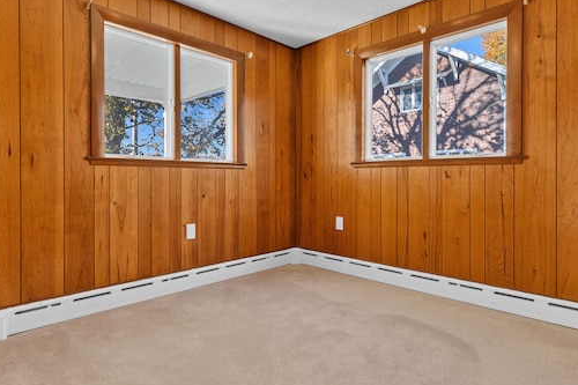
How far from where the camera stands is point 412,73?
3.01 meters

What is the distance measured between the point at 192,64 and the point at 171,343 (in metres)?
2.24

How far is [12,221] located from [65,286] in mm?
504

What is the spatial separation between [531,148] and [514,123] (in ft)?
0.62

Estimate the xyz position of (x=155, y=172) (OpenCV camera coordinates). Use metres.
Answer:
(-1.00, -0.15, 2.74)

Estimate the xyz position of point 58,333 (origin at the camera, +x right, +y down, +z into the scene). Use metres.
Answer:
(-1.29, 0.79, 2.08)

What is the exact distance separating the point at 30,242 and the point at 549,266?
10.3ft

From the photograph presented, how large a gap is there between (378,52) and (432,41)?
1.54ft

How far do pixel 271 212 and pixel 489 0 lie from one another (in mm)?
2451

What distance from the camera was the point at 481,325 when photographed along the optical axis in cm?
222

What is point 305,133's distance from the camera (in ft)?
12.4

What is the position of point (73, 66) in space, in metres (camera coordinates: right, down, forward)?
(-1.37, -0.80, 2.30)

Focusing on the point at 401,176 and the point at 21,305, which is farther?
the point at 401,176

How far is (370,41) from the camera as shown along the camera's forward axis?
3.19 metres

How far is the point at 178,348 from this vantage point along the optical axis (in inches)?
75.2

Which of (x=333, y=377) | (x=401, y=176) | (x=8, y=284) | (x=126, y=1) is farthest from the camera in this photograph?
(x=401, y=176)

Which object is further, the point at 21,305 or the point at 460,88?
the point at 460,88

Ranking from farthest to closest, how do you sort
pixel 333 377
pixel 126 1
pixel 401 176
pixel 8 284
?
pixel 401 176
pixel 126 1
pixel 8 284
pixel 333 377

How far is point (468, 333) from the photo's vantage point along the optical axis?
6.90ft

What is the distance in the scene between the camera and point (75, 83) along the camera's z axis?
2311mm

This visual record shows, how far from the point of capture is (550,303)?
2295mm

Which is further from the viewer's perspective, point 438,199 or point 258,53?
point 258,53

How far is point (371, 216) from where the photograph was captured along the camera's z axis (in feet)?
10.6
